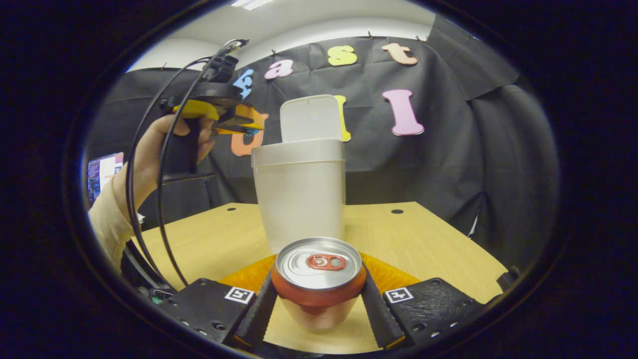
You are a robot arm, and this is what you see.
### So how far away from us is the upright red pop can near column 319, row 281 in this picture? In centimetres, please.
7.9 centimetres

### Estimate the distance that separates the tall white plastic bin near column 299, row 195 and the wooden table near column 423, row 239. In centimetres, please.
35.2 centimetres

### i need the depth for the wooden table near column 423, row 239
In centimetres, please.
34.1 centimetres

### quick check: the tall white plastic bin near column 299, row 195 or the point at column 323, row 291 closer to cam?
the point at column 323, row 291

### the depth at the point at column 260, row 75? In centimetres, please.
86.0 centimetres

